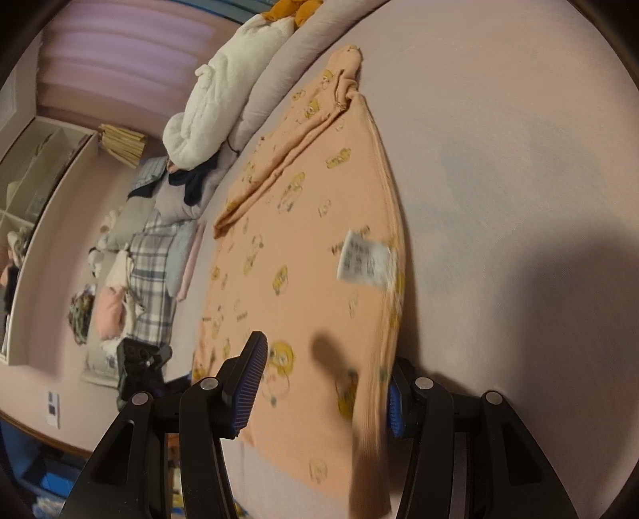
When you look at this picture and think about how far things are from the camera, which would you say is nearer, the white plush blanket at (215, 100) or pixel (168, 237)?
the white plush blanket at (215, 100)
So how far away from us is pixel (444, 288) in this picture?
3.2 in
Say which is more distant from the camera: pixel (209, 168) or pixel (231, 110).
pixel (209, 168)
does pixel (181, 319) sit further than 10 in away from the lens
yes
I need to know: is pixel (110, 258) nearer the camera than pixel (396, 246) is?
no
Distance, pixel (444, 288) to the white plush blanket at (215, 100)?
22.9 in
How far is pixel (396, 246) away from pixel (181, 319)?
25.4 in
